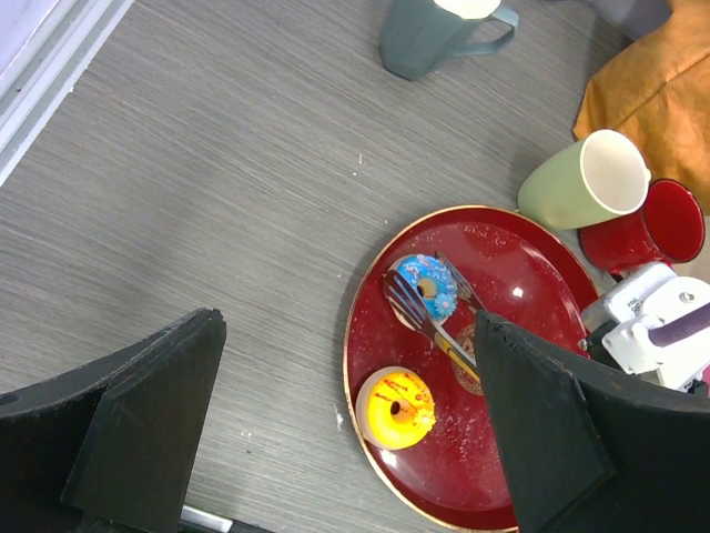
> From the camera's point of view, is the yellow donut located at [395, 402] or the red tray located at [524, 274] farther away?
The red tray
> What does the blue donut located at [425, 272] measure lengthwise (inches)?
2.5 inches
